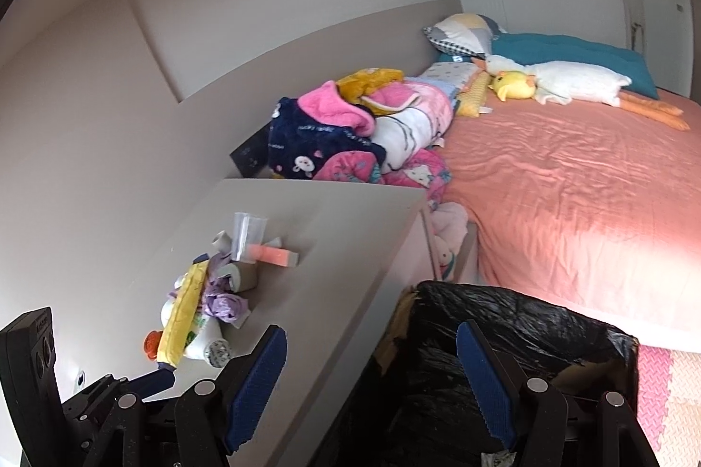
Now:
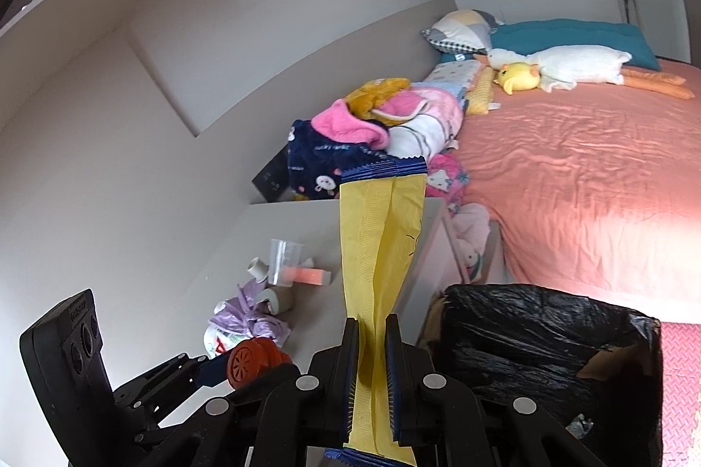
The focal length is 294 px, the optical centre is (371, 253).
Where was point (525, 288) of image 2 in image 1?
[501, 292]
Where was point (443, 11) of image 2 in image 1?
[448, 12]
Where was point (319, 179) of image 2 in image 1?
[298, 160]
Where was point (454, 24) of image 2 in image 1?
[457, 26]
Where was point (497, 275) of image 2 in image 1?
[470, 278]
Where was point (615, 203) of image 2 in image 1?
[597, 219]
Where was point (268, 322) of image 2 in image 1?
[227, 298]
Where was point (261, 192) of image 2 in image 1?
[238, 167]
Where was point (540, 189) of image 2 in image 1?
[523, 196]
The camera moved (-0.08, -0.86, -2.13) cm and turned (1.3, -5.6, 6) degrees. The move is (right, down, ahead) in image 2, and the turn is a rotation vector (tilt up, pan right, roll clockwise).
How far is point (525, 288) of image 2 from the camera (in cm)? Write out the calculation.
Match in image 1: (501, 292)
Lens distortion: too large to triangulate
Depth ≈ 34.5 cm
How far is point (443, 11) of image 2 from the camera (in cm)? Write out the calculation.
Match in image 1: (448, 12)
Lens distortion: too large to triangulate
Depth ≈ 156.7 cm
